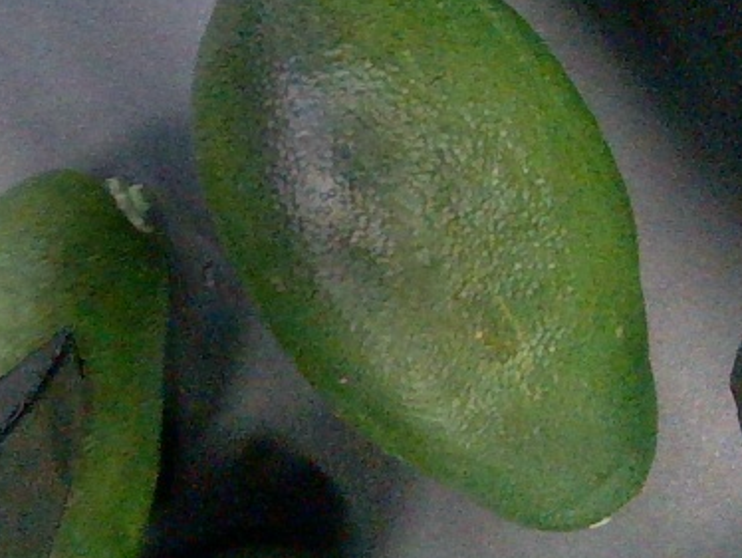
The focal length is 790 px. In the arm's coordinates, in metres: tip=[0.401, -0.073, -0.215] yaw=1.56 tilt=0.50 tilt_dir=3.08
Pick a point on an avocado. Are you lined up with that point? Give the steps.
Avocado: pixel (415, 187)
Spot straight below the gripper: (388, 353)
Offset right in the picture ≈ 0.001 m
Offset up in the picture ≈ 0.022 m
Picture right, in the arm's axes = (cos(yaw), sin(yaw)) = (cos(1.56), sin(1.56)) = (0.011, 1.000)
Picture up, in the arm's axes = (-sin(yaw), cos(yaw)) = (-1.000, 0.011)
Move = offset right × picture right + offset up × picture up = 0.001 × (0.011, 1.000) + 0.022 × (-1.000, 0.011) = (-0.022, 0.001) m
Goal = tip + move = (0.401, -0.073) + (-0.022, 0.001) = (0.379, -0.072) m
Distance to move = √((-0.022)² + 0.001²) = 0.022 m
Lined up (within 0.02 m)? 0.022 ≥ 0.02, so no
